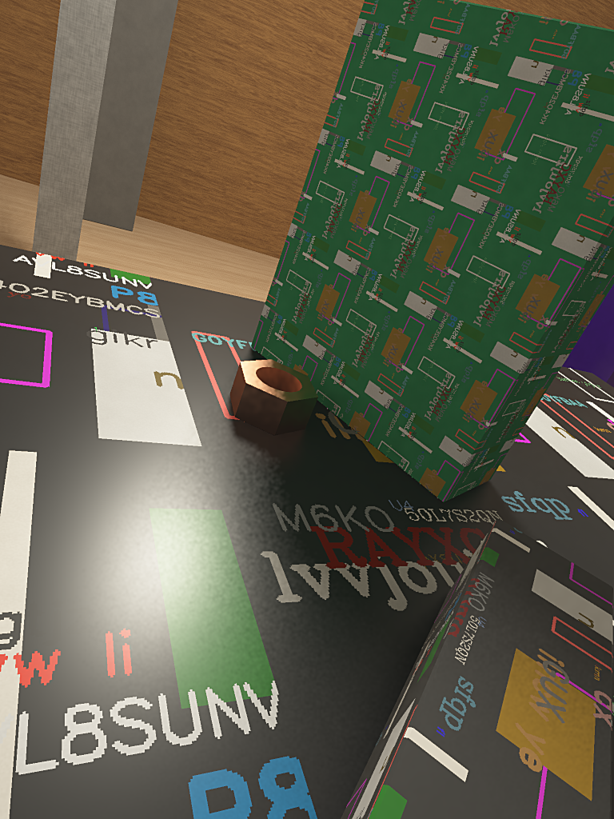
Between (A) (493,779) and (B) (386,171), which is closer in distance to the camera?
(A) (493,779)

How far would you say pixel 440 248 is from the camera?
256 mm

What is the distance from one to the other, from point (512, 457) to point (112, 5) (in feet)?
5.545

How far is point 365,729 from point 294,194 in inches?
124.45

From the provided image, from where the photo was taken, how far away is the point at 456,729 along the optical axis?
4.54 inches

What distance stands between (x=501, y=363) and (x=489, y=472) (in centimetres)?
8.0

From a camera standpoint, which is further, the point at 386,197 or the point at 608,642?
the point at 386,197

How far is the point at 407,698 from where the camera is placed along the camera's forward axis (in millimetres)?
142

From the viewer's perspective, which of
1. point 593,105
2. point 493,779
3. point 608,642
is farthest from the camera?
point 593,105

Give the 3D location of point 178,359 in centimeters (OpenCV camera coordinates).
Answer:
(-7.2, -2.8, 30.5)

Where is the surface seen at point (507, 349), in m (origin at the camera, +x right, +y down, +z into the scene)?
(0.088, -0.026, 0.240)

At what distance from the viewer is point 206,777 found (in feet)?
0.421

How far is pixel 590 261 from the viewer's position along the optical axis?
217 mm

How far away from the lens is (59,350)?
269 mm

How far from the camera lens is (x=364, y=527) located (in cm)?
23.2

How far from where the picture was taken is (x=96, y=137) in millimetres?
2384

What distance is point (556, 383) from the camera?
1.773ft

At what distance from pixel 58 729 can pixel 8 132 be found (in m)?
3.185

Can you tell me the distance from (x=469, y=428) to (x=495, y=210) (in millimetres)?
97

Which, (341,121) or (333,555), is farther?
(341,121)

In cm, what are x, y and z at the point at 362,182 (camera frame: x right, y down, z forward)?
(2.9, -11.7, 28.1)

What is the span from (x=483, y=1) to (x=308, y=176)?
3.212 metres

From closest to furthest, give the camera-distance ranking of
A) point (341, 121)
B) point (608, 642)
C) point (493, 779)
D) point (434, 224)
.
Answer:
point (493, 779) < point (608, 642) < point (434, 224) < point (341, 121)
